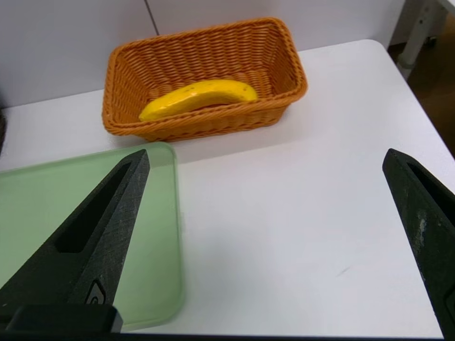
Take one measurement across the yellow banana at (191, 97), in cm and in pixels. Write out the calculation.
Physical span ≈ 17.1 cm
Endpoints: (145, 107), (250, 86)
Span in the image = √((250 - 145)² + (107 - 86)²) = 107 px
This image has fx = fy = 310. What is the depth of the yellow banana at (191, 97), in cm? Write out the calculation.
Distance = focal length × physical span / span in the image = 310 × 17.1 / 107 = 49.5 cm
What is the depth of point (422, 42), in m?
0.877
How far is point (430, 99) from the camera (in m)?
1.468
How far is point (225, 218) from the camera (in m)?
0.432
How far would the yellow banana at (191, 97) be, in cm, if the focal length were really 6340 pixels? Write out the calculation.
Distance = focal length × physical span / span in the image = 6340 × 17.1 / 107 = 1013.2 cm
